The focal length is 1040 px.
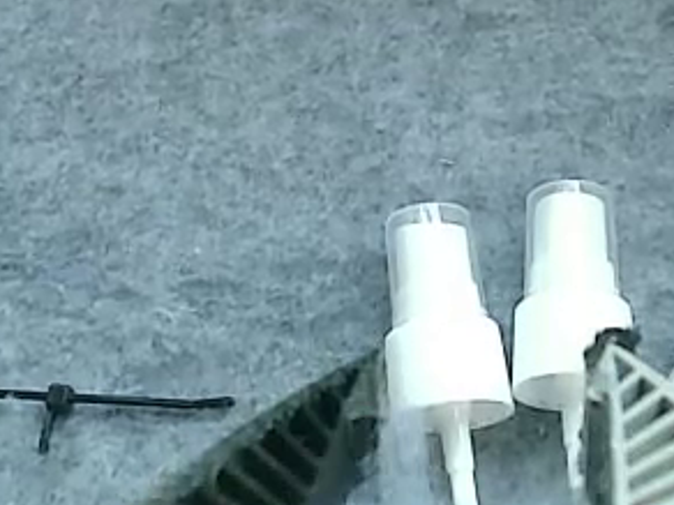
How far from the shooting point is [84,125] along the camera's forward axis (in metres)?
0.238

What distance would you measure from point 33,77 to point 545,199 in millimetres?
122

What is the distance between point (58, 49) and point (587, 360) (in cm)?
14.4

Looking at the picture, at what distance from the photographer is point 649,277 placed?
8.14 inches

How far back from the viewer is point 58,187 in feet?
0.761

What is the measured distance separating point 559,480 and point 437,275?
1.75 inches

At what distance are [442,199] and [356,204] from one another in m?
0.018

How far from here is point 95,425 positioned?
8.24 inches

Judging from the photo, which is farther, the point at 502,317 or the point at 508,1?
the point at 508,1

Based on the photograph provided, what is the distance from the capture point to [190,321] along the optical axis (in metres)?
0.216

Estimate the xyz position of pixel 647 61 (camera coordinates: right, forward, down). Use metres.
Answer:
(0.069, 0.226, -0.042)

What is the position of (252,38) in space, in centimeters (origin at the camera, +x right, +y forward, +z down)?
(-1.9, 24.2, -5.0)

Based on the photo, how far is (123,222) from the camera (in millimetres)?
227

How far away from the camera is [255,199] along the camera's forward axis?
0.738 ft

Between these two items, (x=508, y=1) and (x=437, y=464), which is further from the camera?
(x=508, y=1)

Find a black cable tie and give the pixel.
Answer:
[58,397]

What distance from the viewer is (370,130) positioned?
0.228 meters

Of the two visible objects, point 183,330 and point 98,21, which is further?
point 98,21
